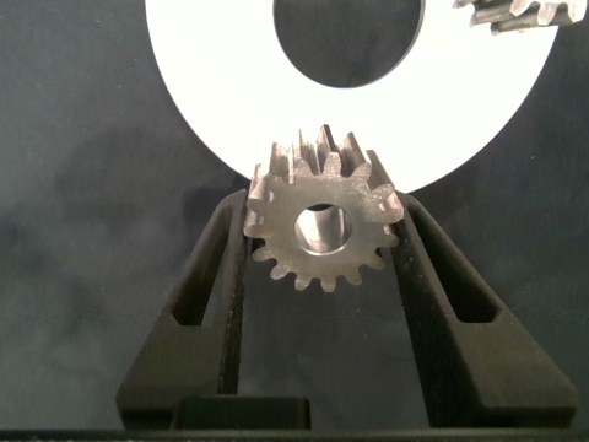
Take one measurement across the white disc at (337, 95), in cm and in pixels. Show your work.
Real span: about 12.4 cm
Edges: (172, 95), (524, 95)
Span in pixels = 524 - 172 = 352 px
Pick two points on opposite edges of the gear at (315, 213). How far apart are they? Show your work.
Real span: about 3.7 cm
Edges: (251, 236), (393, 186)
Span in pixels = sqrt((393 - 251)^2 + (236 - 186)^2) = 151 px
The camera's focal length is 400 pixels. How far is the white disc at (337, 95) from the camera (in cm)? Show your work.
Depth = focal length * real span / span in pixels = 400 * 12.4 / 352 = 14.1 cm
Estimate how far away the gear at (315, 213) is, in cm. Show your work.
Depth = focal length * real span / span in pixels = 400 * 3.7 / 151 = 9.8 cm
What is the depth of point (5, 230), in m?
0.183
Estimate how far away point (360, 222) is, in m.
0.100
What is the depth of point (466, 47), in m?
0.133
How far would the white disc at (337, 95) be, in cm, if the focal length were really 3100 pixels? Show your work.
Depth = focal length * real span / span in pixels = 3100 * 12.4 / 352 = 109.2 cm
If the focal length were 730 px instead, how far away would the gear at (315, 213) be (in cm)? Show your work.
Depth = focal length * real span / span in pixels = 730 * 3.7 / 151 = 17.9 cm
